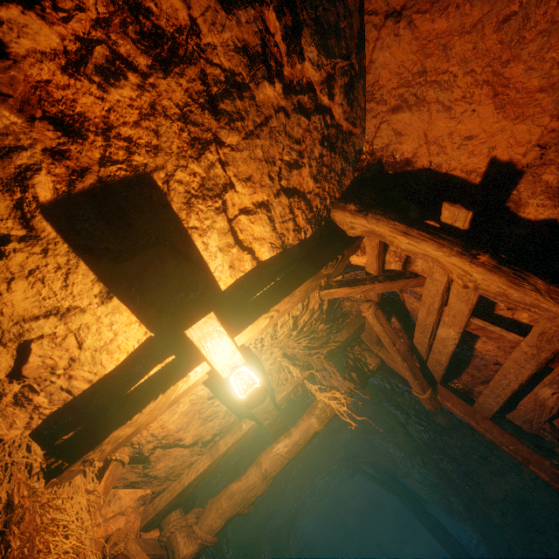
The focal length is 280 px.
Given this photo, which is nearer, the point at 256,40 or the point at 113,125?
the point at 113,125

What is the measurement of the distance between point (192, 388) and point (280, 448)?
207 cm

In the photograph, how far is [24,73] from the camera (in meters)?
1.31

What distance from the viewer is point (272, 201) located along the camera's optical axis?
9.07 ft

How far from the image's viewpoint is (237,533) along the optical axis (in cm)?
707

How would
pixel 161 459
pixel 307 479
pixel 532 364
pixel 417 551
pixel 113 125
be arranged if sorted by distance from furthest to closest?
pixel 417 551 > pixel 307 479 > pixel 161 459 > pixel 532 364 > pixel 113 125

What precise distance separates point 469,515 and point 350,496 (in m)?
9.16

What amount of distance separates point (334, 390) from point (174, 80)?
3.42m

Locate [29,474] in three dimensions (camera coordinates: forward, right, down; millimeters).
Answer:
(2264, -2027, 1581)

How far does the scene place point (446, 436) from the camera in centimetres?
583

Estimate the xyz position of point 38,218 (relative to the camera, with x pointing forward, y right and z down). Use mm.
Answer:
(1662, -1431, -361)

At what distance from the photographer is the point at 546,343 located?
96.2 inches

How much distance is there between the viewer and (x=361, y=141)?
316 cm

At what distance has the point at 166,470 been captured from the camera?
11.9 feet

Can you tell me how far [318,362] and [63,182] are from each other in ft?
11.2

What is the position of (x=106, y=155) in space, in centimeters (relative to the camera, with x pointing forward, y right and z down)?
(168, -104, -74)

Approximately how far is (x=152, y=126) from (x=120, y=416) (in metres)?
2.34

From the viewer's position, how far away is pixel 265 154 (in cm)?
245

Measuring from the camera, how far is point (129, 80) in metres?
1.56

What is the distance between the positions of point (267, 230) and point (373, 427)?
8.40m

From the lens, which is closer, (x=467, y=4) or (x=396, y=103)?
(x=467, y=4)

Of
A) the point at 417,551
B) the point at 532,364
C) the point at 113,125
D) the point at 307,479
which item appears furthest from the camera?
the point at 417,551
